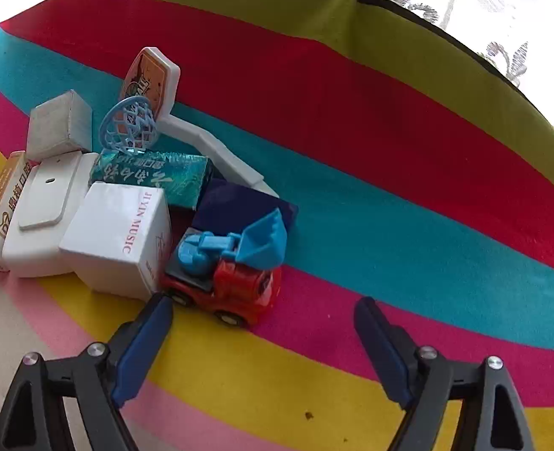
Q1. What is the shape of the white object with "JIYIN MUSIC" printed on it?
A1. The object is shaped like a cube.

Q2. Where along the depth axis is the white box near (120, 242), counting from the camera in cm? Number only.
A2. 8.8

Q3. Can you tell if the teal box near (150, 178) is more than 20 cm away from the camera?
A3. No

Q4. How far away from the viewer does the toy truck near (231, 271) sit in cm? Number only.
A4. 10.0

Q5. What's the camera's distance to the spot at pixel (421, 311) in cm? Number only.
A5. 12.5

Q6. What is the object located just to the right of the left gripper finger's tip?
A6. A toy truck

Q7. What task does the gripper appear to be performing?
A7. The gripper appears to be reaching toward a group of small objects, possibly to pick one up.

